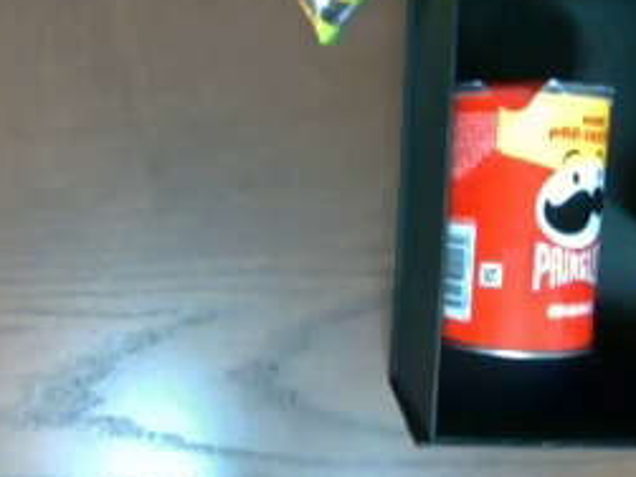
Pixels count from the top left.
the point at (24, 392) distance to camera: 377 millimeters
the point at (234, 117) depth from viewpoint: 367 millimeters
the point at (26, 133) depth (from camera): 364 millimeters
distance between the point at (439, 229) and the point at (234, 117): 117 millimeters
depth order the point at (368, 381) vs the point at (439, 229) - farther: the point at (368, 381)
